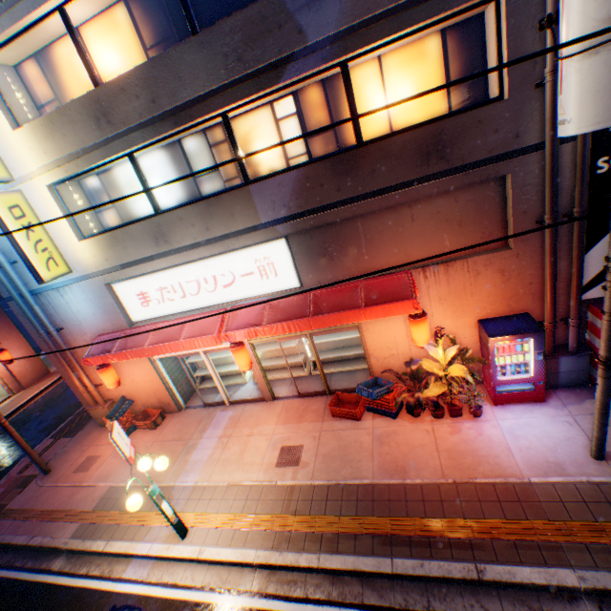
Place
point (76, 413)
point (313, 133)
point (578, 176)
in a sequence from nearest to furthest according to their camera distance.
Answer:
point (313, 133)
point (578, 176)
point (76, 413)

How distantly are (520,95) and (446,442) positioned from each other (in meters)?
7.39

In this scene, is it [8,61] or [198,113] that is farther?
[8,61]

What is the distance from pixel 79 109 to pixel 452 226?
9.36m

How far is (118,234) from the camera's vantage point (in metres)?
8.70

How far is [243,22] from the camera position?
19.8 ft

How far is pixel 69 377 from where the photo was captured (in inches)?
473

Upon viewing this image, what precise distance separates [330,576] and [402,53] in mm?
10658

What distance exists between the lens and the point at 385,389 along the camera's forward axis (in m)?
8.23

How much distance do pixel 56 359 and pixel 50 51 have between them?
985 centimetres

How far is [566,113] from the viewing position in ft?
11.0

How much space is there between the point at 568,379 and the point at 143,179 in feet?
39.2

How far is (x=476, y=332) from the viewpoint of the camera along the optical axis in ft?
26.1

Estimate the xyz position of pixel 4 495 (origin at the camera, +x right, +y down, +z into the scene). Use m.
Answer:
(-10.14, 6.41, 10.28)

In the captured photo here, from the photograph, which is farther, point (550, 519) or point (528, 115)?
point (528, 115)

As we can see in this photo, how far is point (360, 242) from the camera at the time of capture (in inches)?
306

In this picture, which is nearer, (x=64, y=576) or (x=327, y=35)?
(x=327, y=35)

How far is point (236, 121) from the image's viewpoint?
7770 mm

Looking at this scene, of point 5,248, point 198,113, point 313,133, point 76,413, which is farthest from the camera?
point 76,413

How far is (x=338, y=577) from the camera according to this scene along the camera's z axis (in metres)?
5.71

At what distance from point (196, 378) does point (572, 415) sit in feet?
39.5

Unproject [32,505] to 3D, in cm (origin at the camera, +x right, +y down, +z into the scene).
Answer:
(-846, 621, 948)

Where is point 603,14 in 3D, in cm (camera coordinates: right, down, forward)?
(275, -268, 282)
